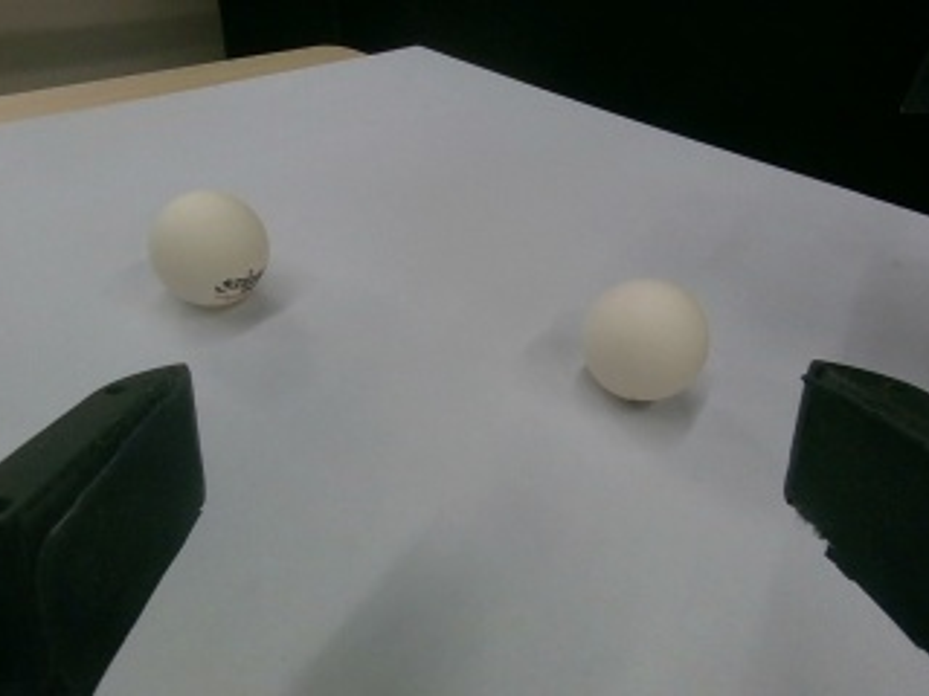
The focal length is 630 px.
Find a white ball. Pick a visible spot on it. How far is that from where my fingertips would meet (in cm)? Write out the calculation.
Where the fingertips would meet: at (483, 390), depth ≈ 11.4 cm
White ball: at (210, 236), depth ≈ 20.5 cm
Ahead = object depth - fingertip depth = 20.5 - 11.4 = 9.1 cm
Right of the fingertips ≈ -8.1 cm
Down from the fingertips ≈ -4.4 cm
Straight-line distance = sqrt(ahead^2 + right^2 + down^2) = sqrt(9.1^2 + (-8.1)^2 + (-4.4)^2) = 13.0 cm
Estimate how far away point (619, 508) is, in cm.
17.8
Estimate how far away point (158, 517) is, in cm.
7.3
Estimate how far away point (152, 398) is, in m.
0.074
